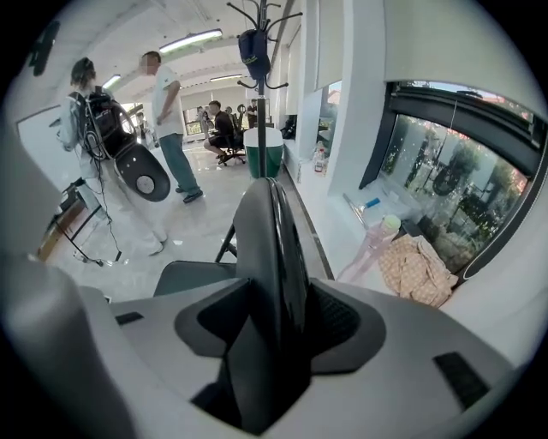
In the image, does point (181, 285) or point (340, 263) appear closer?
point (181, 285)

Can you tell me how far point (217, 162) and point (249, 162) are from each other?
1.262m

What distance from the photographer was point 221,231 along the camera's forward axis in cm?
114.7

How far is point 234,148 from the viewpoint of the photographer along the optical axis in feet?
7.864

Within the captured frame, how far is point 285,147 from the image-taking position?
208.5cm

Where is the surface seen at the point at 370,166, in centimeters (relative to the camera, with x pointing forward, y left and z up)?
(69.0, -61.2, 31.9)

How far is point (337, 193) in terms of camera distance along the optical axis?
816 millimetres

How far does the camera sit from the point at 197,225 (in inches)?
47.38

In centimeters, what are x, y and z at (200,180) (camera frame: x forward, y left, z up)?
(196.1, 124.6, 60.6)

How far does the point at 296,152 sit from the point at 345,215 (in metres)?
1.178

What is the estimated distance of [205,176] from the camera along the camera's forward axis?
2.082 m

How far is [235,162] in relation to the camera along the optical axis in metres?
2.540

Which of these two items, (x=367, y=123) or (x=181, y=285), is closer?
(x=181, y=285)

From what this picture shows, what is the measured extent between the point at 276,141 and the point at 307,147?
62.2 cm

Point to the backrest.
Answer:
(270, 231)

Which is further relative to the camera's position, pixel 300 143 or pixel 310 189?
pixel 300 143

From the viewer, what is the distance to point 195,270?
453mm

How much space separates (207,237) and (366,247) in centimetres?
117.9
